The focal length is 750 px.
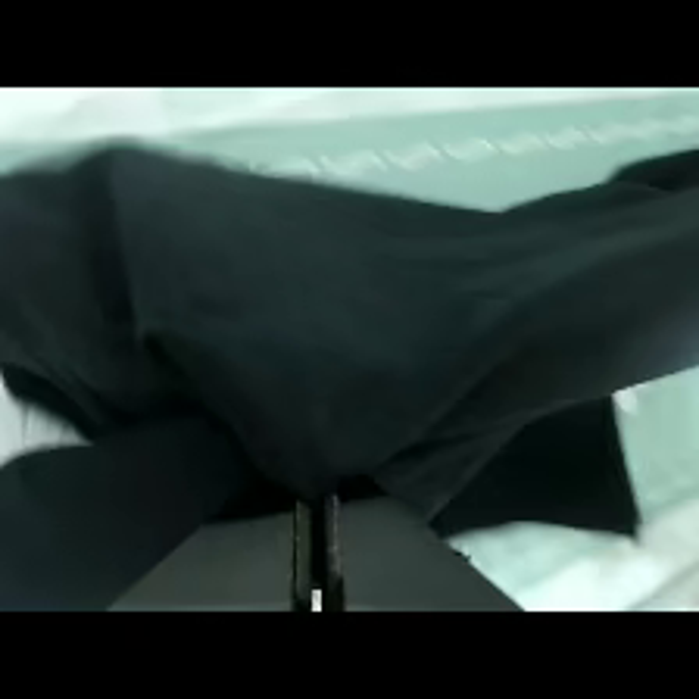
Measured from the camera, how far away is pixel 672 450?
0.481m

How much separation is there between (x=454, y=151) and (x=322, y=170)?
0.073m

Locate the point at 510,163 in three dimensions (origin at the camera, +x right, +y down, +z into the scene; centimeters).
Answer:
(9.1, -9.7, 36.8)

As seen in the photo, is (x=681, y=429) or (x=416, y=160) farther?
(x=681, y=429)

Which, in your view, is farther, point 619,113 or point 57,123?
point 619,113

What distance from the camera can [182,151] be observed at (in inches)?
10.99

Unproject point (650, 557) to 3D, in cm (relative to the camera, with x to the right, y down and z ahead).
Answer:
(21.2, 12.8, 49.0)

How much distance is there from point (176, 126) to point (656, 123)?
288 millimetres

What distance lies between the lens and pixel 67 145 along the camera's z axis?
0.847 feet

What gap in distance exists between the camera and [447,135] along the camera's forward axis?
0.346m

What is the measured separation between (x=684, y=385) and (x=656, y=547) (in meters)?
0.109

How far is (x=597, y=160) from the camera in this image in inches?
15.81

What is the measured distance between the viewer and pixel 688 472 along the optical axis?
49.1cm

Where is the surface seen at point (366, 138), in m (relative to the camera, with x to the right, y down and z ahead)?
(0.018, -0.096, 0.322)

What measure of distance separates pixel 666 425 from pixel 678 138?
175 mm

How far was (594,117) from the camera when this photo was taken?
0.397m

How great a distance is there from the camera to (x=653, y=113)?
1.384 ft

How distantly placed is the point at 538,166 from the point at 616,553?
9.78 inches

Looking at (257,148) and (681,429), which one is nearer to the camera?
(257,148)

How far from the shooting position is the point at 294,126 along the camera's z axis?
30.3cm

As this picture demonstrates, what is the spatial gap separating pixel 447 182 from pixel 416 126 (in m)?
0.030
